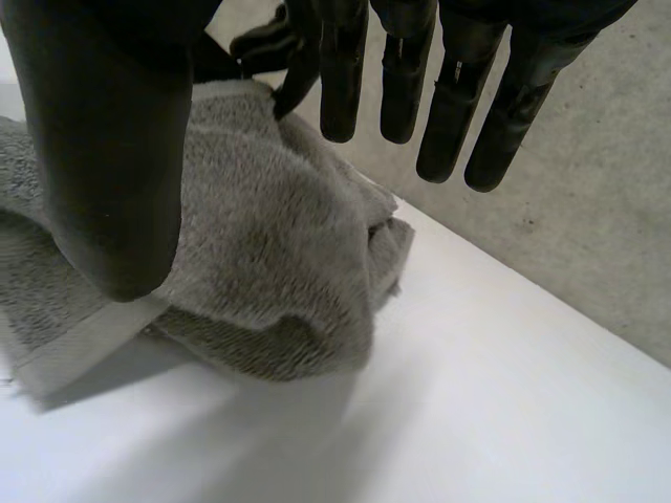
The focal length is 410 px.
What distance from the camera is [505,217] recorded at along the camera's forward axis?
643mm

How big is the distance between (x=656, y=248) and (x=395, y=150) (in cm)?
40.4

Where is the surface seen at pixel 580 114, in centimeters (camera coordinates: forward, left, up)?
(56.8, -34.5, 18.5)

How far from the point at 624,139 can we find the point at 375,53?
399 millimetres

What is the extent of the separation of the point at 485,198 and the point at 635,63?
251mm

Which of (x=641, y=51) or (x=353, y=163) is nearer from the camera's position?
(x=641, y=51)

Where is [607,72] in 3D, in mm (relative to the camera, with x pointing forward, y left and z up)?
(543, -366, 233)

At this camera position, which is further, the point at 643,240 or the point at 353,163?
the point at 353,163

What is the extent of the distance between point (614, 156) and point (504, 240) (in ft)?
0.605

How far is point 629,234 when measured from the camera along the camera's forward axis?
0.563m

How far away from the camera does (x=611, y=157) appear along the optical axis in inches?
21.97

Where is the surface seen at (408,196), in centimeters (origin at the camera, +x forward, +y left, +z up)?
(72.0, -13.3, 9.0)

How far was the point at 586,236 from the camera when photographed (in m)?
0.590

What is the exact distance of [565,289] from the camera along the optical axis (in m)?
0.617

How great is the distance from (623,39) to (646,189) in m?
0.197

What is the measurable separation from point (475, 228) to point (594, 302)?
201mm

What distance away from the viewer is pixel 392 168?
0.727 meters

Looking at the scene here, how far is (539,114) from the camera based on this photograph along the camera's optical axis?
1.946 ft

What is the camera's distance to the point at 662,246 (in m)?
0.547

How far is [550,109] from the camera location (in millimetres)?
585

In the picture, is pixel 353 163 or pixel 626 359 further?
pixel 353 163
